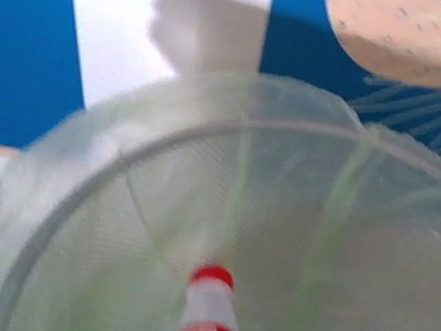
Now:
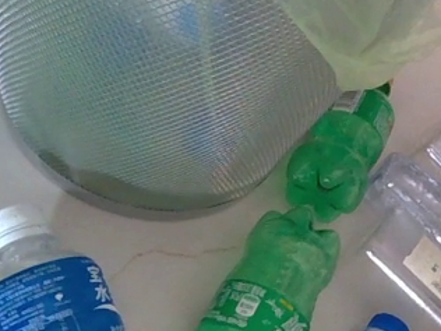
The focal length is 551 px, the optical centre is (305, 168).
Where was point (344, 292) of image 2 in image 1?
out of view
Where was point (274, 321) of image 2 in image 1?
out of view
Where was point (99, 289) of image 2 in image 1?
out of view
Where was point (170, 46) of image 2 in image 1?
out of view
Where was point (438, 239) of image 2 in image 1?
out of view
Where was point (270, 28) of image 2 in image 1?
out of view
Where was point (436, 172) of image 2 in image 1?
out of view
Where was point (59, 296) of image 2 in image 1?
out of view
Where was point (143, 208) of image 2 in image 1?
out of view
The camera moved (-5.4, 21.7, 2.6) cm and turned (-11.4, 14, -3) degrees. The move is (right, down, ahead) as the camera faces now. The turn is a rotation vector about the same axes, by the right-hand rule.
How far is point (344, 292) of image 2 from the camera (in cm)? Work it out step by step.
In image 1: out of view, so can't triangulate
Estimated depth ≈ 40.8 cm
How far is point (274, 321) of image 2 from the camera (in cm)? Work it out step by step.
In image 1: out of view, so can't triangulate
Estimated depth ≈ 30.8 cm
